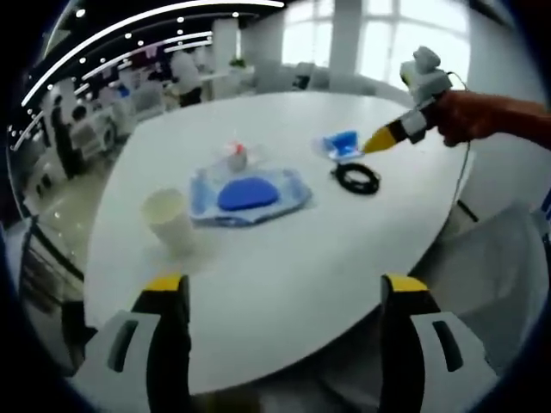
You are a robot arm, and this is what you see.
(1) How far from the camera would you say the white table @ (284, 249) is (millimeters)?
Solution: about 259 mm
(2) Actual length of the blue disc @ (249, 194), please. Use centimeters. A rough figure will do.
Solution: about 11 cm
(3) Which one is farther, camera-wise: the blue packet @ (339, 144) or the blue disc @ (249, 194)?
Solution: the blue packet
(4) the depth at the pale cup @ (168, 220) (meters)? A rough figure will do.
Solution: about 0.18 m
